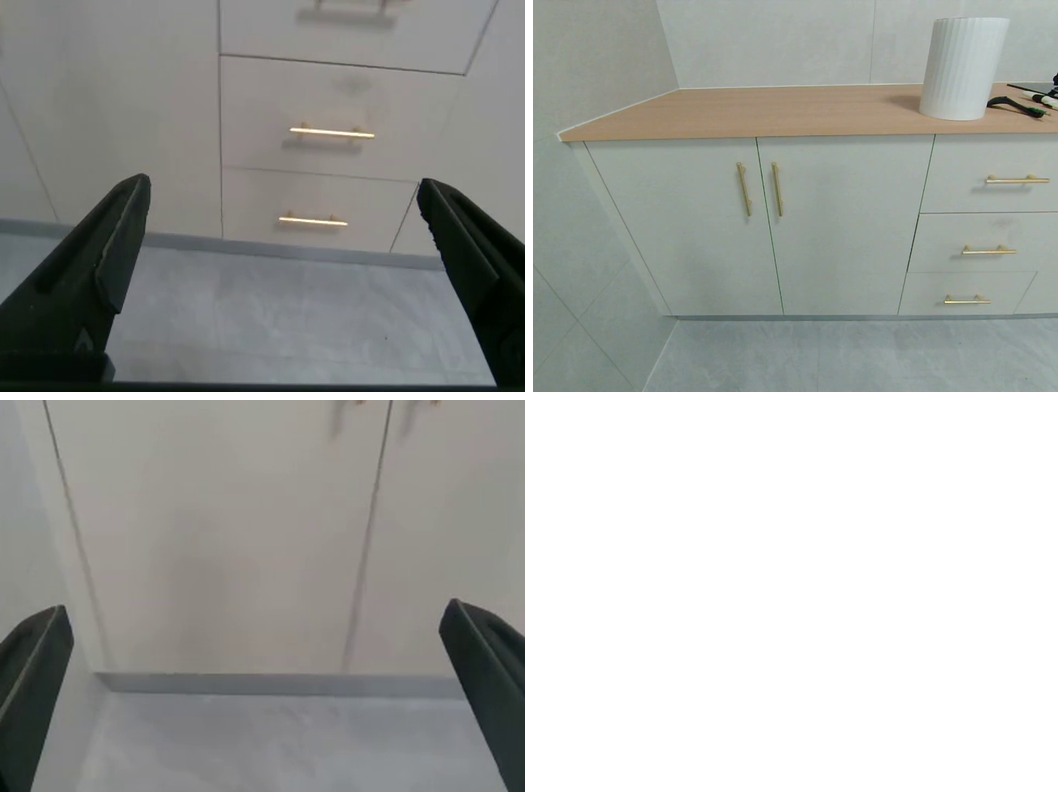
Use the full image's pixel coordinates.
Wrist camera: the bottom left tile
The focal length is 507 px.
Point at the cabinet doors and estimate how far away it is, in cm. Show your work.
Position in the image: (223, 499)
Edge pixels: (71, 516), (368, 516)
Size in pixels = 368 - 71 = 297 px
Actual size ~ 34.0 cm
Depth = focal length * actual size / size in pixels = 507 * 34.0 / 297 = 58.0 cm
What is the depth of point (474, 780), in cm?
78.0
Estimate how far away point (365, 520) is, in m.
0.574
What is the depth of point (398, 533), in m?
0.583
